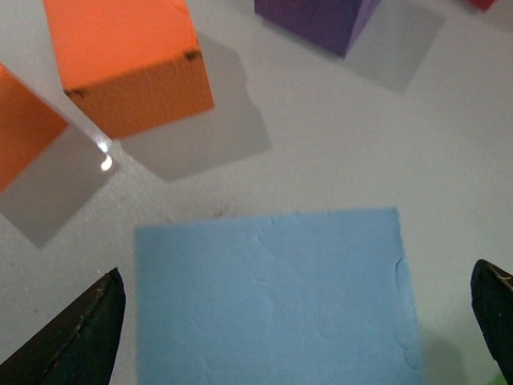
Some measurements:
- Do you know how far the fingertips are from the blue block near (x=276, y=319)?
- 1.6 cm.
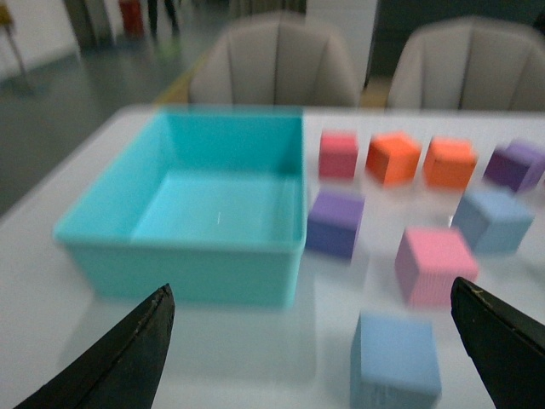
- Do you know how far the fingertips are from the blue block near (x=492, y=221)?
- 38.5 cm.
